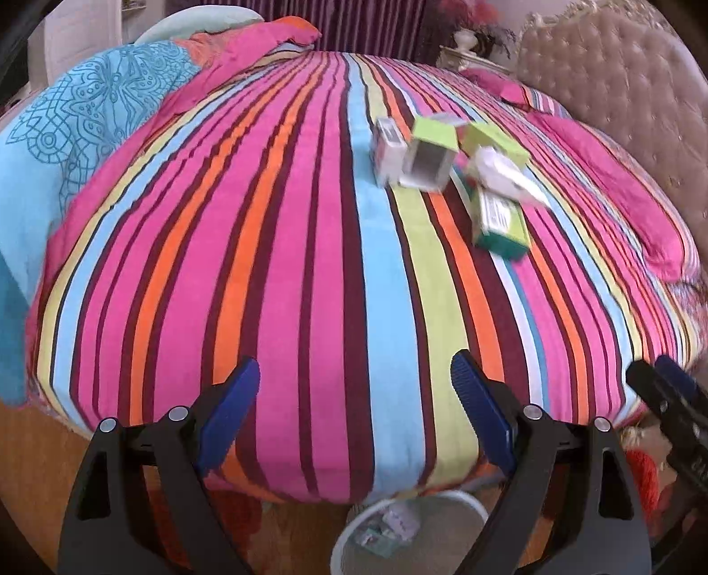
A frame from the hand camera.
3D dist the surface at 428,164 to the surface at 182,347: 26.2 cm
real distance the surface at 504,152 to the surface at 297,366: 33.8 cm
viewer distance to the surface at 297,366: 15.6 cm
